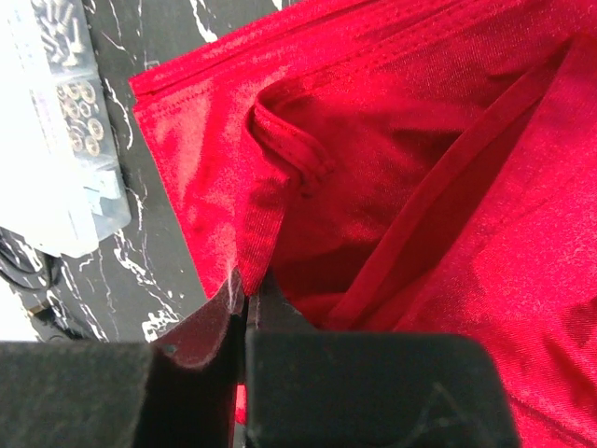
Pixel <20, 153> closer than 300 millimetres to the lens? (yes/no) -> Yes
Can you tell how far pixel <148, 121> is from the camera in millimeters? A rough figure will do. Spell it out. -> Two hundred seven millimetres
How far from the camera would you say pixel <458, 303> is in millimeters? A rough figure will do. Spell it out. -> One hundred sixty millimetres
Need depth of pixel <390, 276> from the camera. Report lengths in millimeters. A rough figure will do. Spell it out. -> One hundred seventy-one millimetres
